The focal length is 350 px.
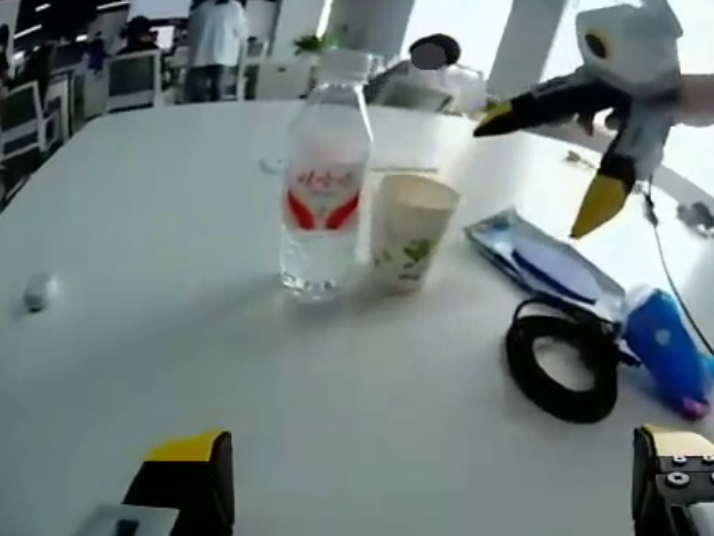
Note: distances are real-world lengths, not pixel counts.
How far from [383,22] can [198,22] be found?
10.587ft

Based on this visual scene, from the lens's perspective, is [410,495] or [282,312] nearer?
[410,495]

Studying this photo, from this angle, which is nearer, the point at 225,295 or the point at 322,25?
the point at 225,295

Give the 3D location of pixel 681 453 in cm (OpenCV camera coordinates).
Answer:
(8.7, 5.2, 5.5)

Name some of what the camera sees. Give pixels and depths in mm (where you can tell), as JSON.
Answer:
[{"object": "cable coil", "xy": [565, 363]}, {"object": "white round table", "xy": [355, 456], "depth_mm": 171}]

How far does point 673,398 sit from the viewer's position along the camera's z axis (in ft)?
0.664

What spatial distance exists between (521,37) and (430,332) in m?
3.200

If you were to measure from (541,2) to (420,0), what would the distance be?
2.027 meters

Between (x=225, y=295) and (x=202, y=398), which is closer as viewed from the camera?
(x=202, y=398)

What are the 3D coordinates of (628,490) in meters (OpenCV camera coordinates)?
(0.170, 0.147, 0.145)

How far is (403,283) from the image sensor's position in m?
0.288

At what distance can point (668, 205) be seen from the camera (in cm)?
99.4

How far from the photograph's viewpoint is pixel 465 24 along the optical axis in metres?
3.024

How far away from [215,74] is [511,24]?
2509mm

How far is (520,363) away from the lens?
22.7 centimetres

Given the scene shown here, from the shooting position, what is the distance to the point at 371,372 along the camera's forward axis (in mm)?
221

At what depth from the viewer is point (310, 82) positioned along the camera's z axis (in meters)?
2.985

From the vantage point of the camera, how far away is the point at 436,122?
1.025 metres
